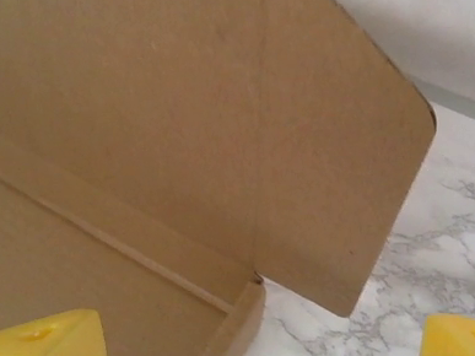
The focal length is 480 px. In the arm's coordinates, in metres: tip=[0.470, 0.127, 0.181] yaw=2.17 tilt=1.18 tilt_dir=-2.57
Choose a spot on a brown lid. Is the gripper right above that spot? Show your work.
Brown lid: pixel (135, 38)
Going straight down, the gripper lands: below the picture
Error right in the picture: about -0.040 m
Error up in the picture: about 0.089 m
Picture right, in the arm's axes = (cos(yaw), sin(yaw)) = (cos(2.17), sin(2.17)) = (-0.564, 0.826)
Picture up, in the arm's axes = (-sin(yaw), cos(yaw)) = (-0.826, -0.564)
Move = error right * picture right + error up * picture up = -0.040 * (-0.564, 0.826) + 0.089 * (-0.826, -0.564) = (-0.051, -0.083) m
Goal = tip + move = (0.470, 0.127) + (-0.051, -0.083) = (0.419, 0.044) m
Length of the move = sqrt((-0.051)^2 + (-0.083)^2) = 0.097 m
Lined up (within 0.02 m)? 0.097 >= 0.02, so no
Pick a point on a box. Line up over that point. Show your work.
Box: pixel (135, 120)
Going straight down, the gripper lands: below the picture
Error right in the picture: about -0.046 m
Error up in the picture: about 0.094 m
Picture right, in the arm's axes = (cos(yaw), sin(yaw)) = (cos(2.17), sin(2.17)) = (-0.564, 0.826)
Picture up, in the arm's axes = (-sin(yaw), cos(yaw)) = (-0.826, -0.564)
Move = error right * picture right + error up * picture up = -0.046 * (-0.564, 0.826) + 0.094 * (-0.826, -0.564) = (-0.052, -0.091) m
Goal = tip + move = (0.470, 0.127) + (-0.052, -0.091) = (0.418, 0.036) m
Length of the move = sqrt((-0.052)^2 + (-0.091)^2) = 0.105 m
Lined up before moving (within 0.02 m)? 0.105 >= 0.02, so no
